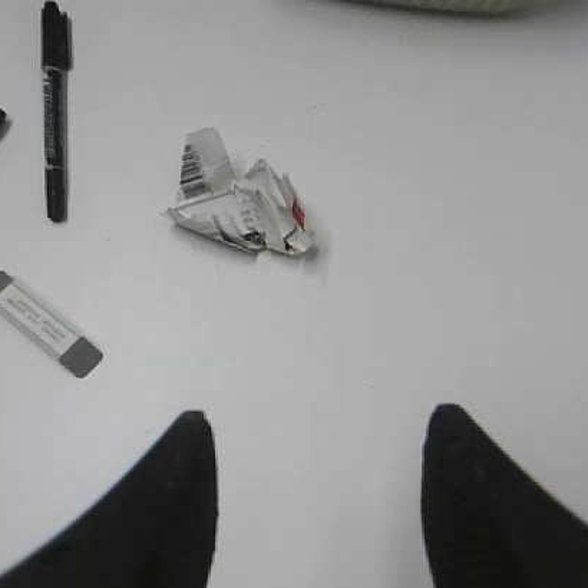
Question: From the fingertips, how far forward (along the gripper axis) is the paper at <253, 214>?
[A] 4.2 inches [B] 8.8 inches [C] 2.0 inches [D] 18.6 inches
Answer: B

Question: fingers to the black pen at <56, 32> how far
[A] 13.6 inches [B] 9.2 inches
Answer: A

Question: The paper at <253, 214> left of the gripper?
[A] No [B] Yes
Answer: B

